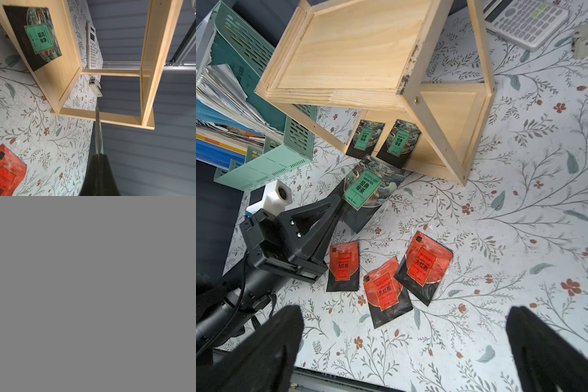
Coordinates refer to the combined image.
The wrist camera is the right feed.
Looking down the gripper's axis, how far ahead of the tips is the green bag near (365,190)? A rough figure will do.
187 mm
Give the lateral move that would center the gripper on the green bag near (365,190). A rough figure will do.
left 54 mm
